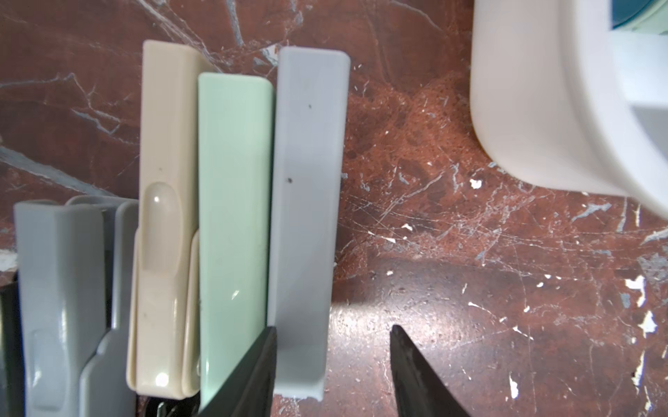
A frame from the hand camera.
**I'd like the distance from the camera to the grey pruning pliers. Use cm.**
9.0

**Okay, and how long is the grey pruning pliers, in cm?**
12.7

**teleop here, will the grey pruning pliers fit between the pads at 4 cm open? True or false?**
True

